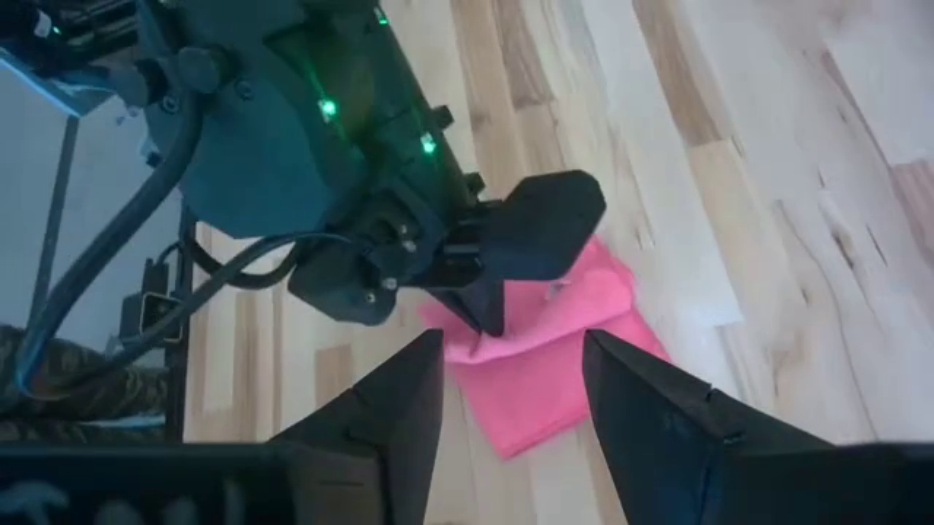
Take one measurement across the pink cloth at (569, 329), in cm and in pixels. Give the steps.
Physical size ≈ 15.1 cm
Edges: (460, 384), (633, 298)
Apparent size = √((633 - 460)² + (384 - 298)²) = 193 px
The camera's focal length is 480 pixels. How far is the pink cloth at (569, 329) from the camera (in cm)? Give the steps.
Depth = focal length · physical size / apparent size = 480 · 15.1 / 193 = 37.6 cm
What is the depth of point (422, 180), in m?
0.232
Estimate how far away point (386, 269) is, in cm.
21.3
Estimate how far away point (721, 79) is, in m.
0.406
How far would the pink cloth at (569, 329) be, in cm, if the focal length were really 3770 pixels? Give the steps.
Depth = focal length · physical size / apparent size = 3770 · 15.1 / 193 = 295.0 cm
